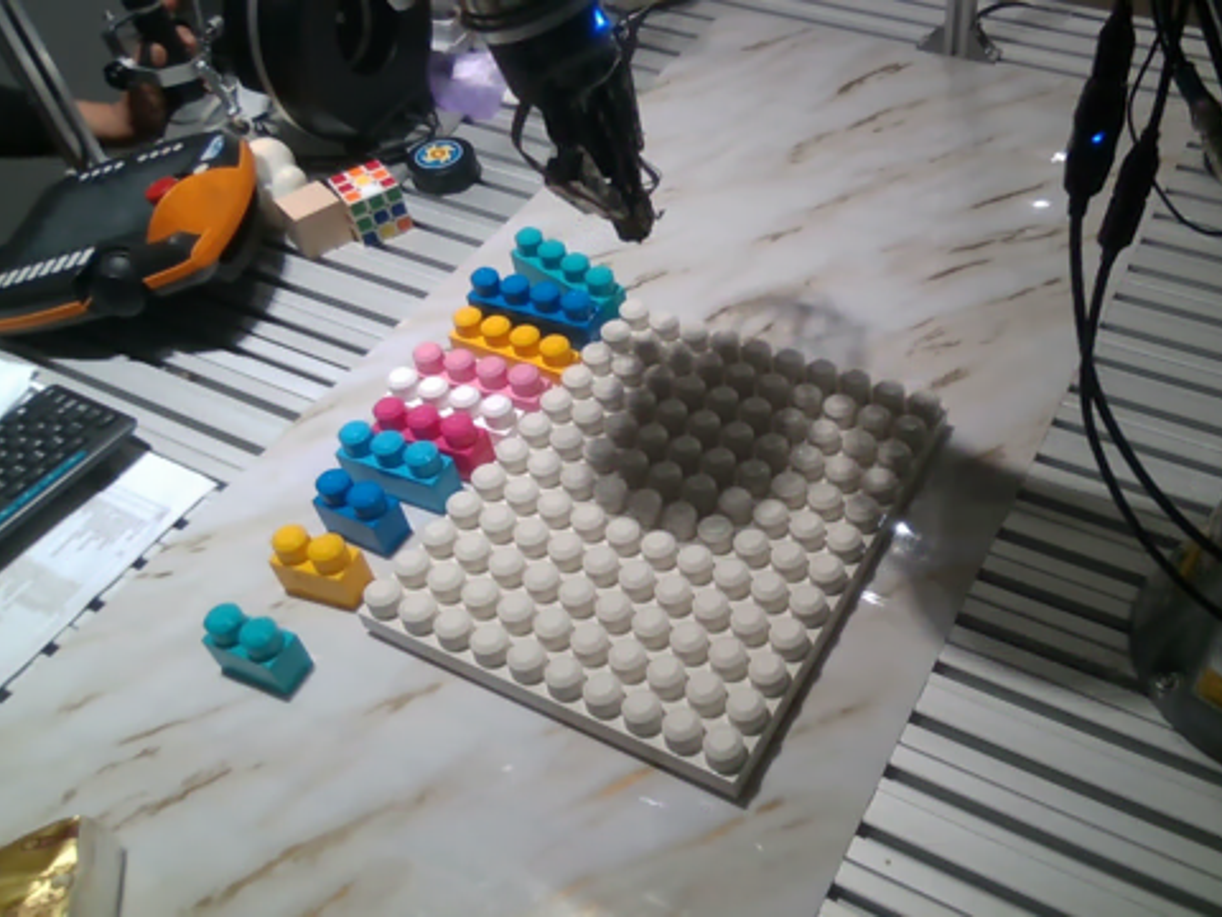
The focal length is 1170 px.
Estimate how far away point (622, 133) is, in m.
0.78
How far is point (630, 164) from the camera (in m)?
0.80
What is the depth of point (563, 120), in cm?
72.9
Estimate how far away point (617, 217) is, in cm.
80.8
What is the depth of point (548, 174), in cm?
73.5
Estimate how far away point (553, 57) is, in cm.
70.0
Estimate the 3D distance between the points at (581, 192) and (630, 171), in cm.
6.9
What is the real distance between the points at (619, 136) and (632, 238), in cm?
7.1
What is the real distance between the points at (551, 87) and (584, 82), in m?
0.02
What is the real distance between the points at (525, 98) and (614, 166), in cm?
7.5
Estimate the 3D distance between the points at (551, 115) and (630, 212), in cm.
10.1
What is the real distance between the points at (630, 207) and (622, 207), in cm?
0.9
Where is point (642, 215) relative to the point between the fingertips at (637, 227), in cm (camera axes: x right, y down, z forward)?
0.4, -0.8, -0.3
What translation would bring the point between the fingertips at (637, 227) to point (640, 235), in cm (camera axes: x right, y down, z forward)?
0.3, 0.8, -1.1
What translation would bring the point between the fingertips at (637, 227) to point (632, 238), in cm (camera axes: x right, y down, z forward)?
-0.2, 1.0, -1.5
